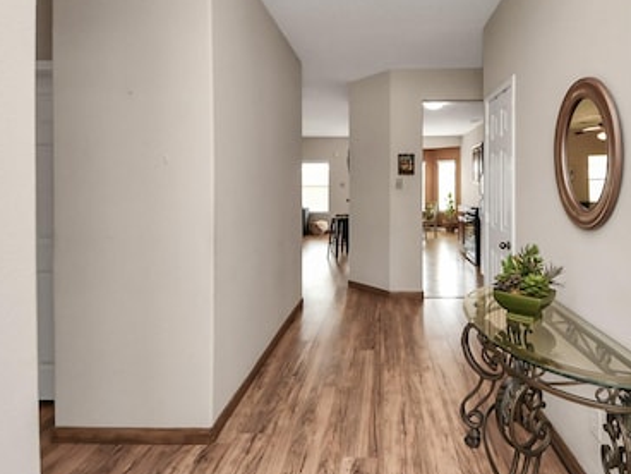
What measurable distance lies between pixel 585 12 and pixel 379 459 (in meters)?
2.22

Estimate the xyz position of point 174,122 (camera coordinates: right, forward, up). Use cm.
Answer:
(-69, 220, 59)

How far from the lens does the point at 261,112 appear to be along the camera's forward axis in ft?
10.0

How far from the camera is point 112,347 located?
2357mm

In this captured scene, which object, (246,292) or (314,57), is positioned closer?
(246,292)

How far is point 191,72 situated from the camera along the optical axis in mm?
2168

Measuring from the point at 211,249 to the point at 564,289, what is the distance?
1.78m

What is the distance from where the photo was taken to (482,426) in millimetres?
1986

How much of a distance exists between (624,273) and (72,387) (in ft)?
8.63

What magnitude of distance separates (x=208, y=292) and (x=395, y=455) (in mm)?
1234

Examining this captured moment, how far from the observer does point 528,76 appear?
2.24 meters

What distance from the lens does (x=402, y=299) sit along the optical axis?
4.86 metres

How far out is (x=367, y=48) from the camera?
4.04 meters

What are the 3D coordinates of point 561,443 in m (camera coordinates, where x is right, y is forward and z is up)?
(1.22, 1.97, -1.01)

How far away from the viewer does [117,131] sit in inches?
88.2

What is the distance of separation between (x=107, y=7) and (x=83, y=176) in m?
0.86

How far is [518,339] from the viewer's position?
1440 mm

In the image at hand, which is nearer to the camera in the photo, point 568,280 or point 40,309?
point 568,280

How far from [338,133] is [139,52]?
8.23 meters

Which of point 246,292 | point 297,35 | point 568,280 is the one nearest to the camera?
point 568,280

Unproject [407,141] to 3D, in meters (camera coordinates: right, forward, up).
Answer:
(1.14, 4.83, 1.16)

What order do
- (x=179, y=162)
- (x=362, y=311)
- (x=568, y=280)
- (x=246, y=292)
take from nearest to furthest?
(x=568, y=280)
(x=179, y=162)
(x=246, y=292)
(x=362, y=311)

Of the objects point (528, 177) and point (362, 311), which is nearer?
point (528, 177)
